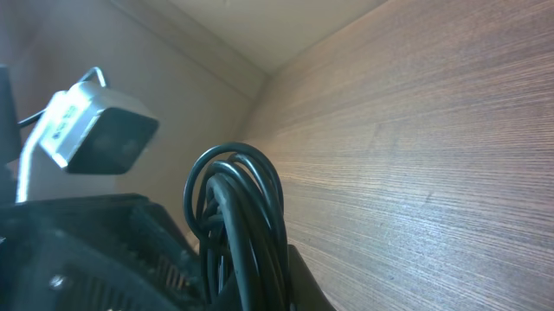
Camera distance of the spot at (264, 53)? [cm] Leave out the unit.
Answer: 86.0
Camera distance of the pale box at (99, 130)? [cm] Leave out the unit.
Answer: 13.8
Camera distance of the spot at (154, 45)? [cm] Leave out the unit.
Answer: 84.1
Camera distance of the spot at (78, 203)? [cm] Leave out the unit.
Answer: 14.8
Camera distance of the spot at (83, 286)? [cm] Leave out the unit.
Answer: 11.8
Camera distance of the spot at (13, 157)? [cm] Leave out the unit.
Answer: 17.5
